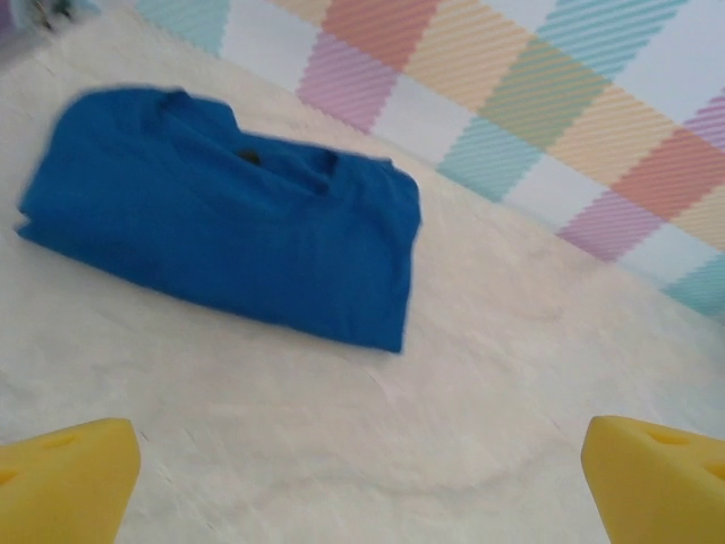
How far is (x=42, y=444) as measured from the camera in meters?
0.08

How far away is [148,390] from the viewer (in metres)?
0.25

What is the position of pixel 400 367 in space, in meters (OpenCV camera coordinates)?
(0.033, 0.070, 0.333)

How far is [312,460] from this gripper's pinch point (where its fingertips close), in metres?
0.19

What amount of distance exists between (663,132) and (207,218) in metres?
0.44

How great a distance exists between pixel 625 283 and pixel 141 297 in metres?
0.54

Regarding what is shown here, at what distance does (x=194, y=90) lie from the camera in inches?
16.30

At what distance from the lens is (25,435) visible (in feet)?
0.71

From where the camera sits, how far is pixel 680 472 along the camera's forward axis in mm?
68

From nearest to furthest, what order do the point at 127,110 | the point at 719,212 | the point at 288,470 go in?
the point at 288,470 → the point at 127,110 → the point at 719,212

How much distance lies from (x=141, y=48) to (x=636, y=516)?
495mm

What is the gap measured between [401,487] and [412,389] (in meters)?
0.07

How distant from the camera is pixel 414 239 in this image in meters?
0.36

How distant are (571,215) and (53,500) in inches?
21.83

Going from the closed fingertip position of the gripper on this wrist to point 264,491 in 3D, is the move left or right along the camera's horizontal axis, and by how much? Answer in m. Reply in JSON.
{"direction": "left", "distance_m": 0.052}

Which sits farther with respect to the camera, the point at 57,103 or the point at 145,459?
the point at 57,103

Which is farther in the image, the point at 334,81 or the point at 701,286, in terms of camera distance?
the point at 701,286

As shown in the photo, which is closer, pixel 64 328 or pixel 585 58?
pixel 64 328

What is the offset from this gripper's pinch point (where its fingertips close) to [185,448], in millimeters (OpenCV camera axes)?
(-95, 61, 150)

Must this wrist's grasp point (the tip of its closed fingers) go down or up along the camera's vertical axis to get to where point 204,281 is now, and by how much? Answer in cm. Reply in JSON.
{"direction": "up", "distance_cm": 3.0}

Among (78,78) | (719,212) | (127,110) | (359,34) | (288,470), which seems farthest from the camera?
(719,212)

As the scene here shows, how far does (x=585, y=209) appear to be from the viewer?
51.3 cm

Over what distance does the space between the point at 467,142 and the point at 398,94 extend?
3.57 inches

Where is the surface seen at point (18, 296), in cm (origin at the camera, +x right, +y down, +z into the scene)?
(-19.2, 1.3, 25.0)

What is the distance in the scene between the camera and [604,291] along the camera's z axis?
0.51m

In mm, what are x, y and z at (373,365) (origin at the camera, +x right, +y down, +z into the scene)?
(12, 67, 323)

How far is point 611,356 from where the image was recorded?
0.45 metres
